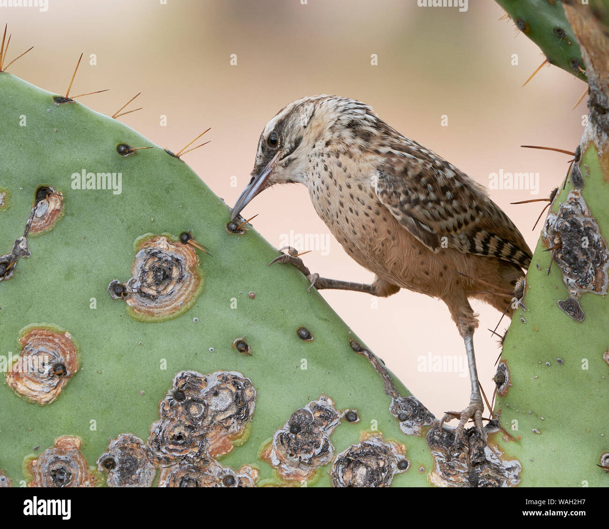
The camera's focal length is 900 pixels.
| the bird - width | 2 inches. |
